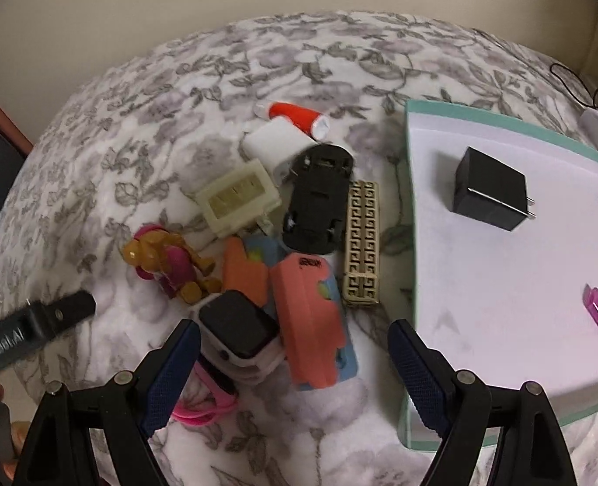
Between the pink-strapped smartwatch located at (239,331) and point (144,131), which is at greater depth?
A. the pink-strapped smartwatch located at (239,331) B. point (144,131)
B. point (144,131)
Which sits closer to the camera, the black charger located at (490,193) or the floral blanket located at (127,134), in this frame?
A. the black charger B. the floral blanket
A. the black charger
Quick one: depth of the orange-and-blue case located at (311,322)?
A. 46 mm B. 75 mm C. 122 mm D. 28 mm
C. 122 mm
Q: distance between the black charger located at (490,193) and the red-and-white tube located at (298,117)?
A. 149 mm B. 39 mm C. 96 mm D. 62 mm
A. 149 mm
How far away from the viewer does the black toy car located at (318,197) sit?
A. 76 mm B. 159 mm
B. 159 mm
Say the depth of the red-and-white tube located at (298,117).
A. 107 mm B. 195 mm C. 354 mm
B. 195 mm
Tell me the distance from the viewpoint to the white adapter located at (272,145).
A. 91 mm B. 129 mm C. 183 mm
C. 183 mm
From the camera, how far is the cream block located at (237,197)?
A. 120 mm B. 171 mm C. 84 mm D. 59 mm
B. 171 mm
